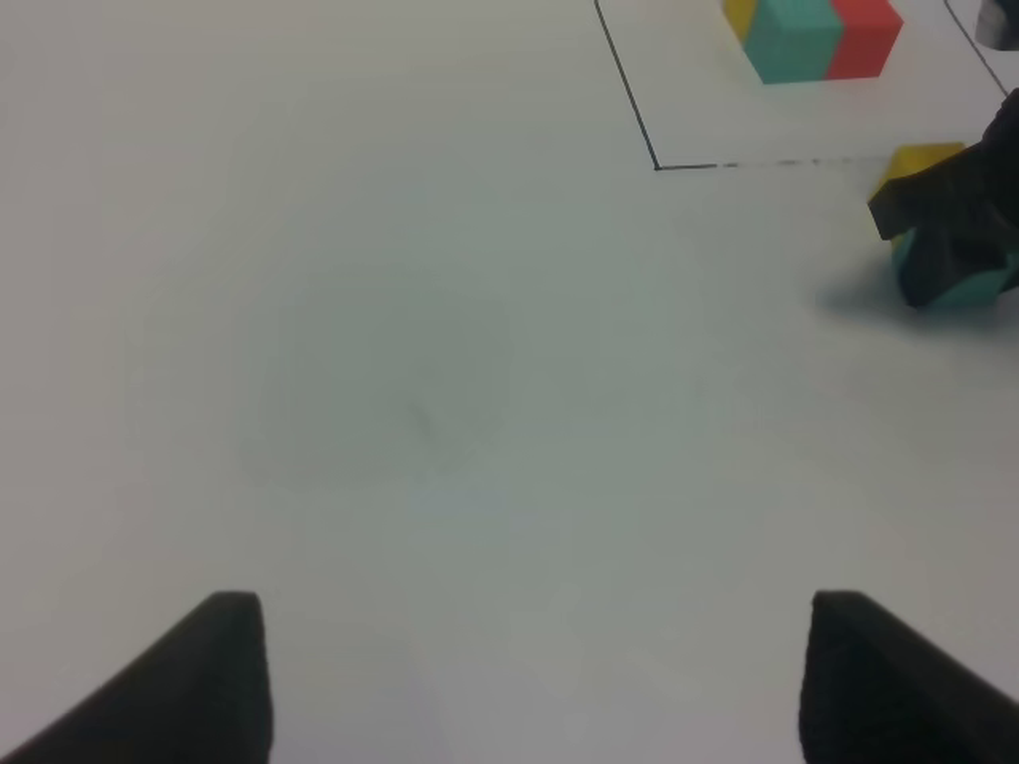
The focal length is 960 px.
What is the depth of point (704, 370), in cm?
44.6
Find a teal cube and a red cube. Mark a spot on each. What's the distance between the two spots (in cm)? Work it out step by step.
Teal cube: at (793, 38), depth ≈ 56.3 cm
Red cube: at (851, 59), depth ≈ 58.2 cm
Offset in the image plane ≈ 4.0 cm
Depth offset = 58.2 − 56.3 = 1.9 cm
Total distance = √(offset in the image plane² + depth offset²) = √(4.0² + 1.9²) = 4.4 cm
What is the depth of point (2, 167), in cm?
48.3
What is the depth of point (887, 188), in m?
0.44
